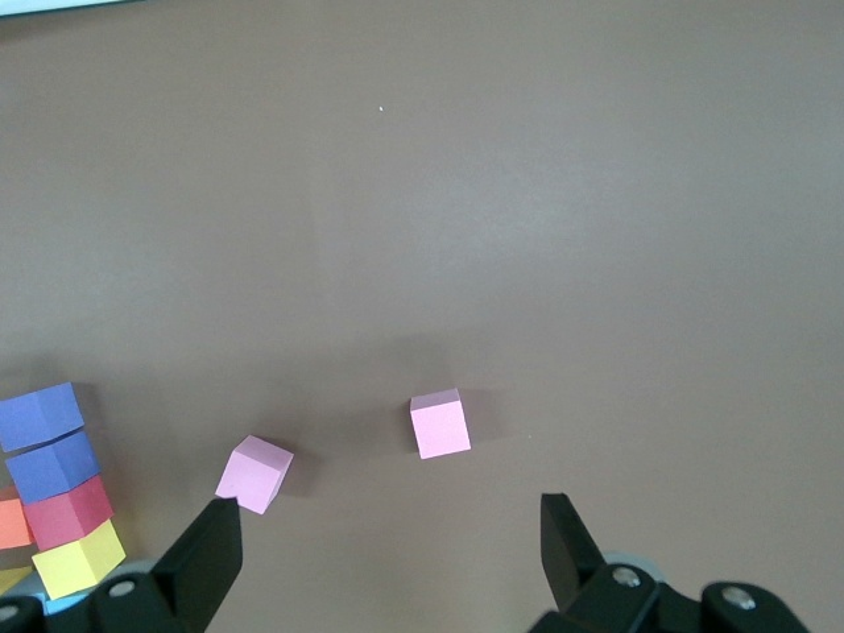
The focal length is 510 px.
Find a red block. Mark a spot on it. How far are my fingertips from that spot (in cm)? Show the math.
Where the fingertips would meet: at (391, 504), depth ≈ 16.4 cm
Red block: at (66, 517), depth ≈ 61.7 cm
Forward = object depth - fingertip depth = 61.7 - 16.4 = 45.3 cm
Right of the fingertips ≈ -42.7 cm
Down from the fingertips ≈ 18.3 cm
Distance = sqrt(forward^2 + right^2 + down^2) = sqrt(45.3^2 + (-42.7)^2 + 18.3^2) = 64.9 cm
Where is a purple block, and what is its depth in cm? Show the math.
Location: (256, 468)
Opposite edges: (228, 463), (280, 486)
Span in the image = sqrt((280 - 228)^2 + (486 - 463)^2) = 57 px
Actual span ≈ 6.7 cm
Distance = focal length * actual span / span in the image = 510 * 6.7 / 57 = 59.9 cm
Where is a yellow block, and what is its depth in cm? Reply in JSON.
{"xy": [71, 567], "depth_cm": 61.7}
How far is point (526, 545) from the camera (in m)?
0.672
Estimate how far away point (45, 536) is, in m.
0.619
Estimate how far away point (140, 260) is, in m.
0.643
